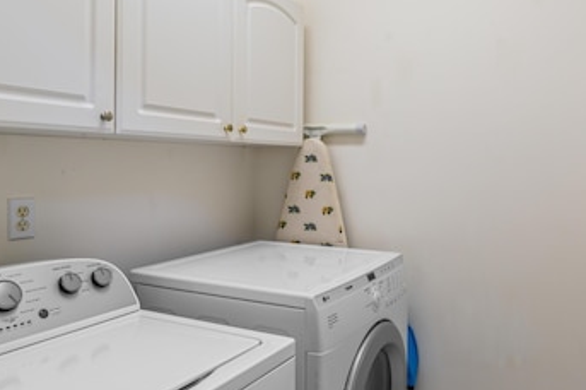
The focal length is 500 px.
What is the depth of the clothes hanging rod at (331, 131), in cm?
219.8
